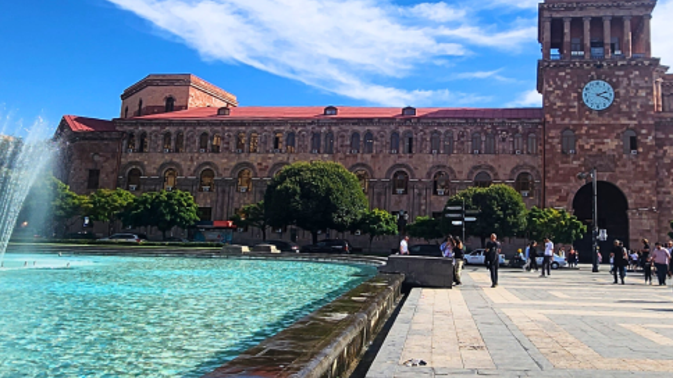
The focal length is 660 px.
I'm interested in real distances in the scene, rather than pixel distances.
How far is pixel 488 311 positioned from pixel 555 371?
5299 millimetres

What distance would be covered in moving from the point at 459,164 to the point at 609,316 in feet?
123

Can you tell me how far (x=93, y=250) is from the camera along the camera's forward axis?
37.2 meters

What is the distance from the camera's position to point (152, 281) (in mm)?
19687

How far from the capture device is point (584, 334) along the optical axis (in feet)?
29.0

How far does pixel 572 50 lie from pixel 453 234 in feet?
67.2

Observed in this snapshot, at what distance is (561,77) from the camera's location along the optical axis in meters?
43.8

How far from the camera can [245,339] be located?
9.35 meters

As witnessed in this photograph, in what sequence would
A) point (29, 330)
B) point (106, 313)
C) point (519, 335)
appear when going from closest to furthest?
point (519, 335), point (29, 330), point (106, 313)

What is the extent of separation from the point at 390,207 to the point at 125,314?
3848cm

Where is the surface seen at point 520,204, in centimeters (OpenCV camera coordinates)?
(1054, 95, 3668)

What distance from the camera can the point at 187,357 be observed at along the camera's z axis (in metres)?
8.12

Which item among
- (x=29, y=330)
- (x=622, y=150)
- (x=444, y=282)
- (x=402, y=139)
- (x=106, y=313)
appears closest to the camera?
(x=29, y=330)

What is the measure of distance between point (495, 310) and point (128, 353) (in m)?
6.17

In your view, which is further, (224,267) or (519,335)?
(224,267)

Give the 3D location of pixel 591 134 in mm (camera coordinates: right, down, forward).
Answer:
(17444, -3689, 42867)

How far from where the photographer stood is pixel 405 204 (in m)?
49.3

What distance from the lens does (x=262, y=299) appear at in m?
14.9

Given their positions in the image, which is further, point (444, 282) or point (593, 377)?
point (444, 282)

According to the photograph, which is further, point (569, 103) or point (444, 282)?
point (569, 103)

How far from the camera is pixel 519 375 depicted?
6.02m

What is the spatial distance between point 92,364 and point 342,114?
1800 inches

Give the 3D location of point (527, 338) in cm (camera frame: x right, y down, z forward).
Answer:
(246, 191, 832)
